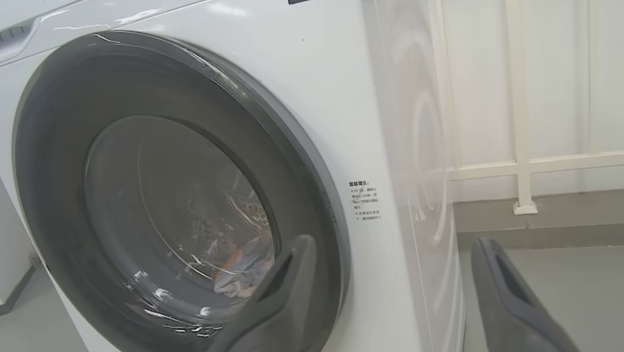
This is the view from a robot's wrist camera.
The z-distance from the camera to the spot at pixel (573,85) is 41.9 inches.
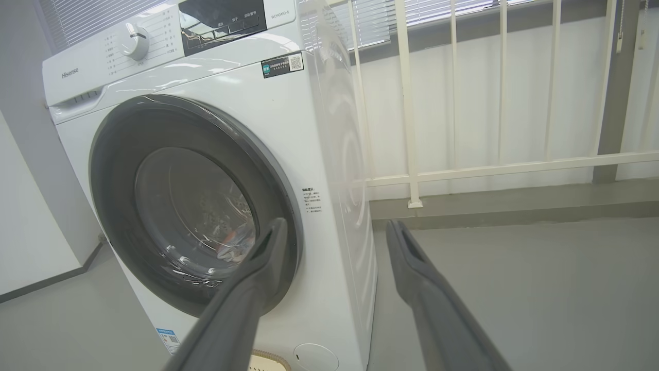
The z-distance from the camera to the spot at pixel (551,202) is 41.5 inches.
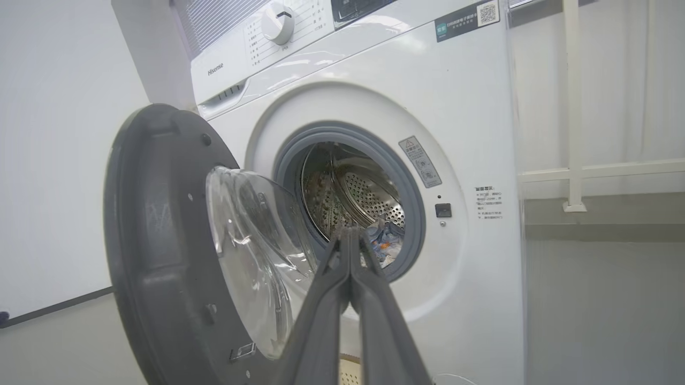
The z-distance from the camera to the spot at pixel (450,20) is 10.9 inches.
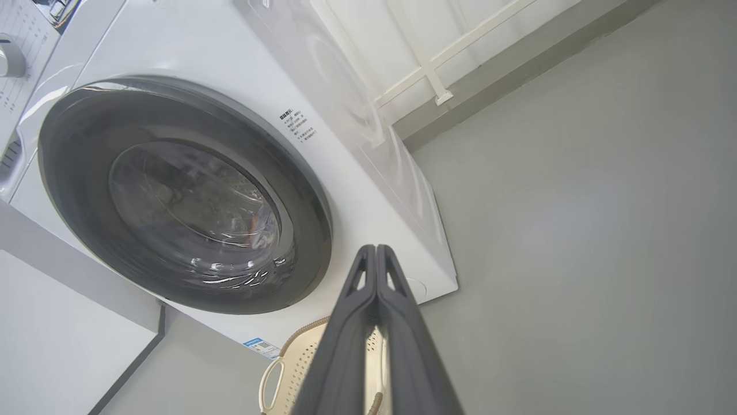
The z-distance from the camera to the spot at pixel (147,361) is 60.0 inches.
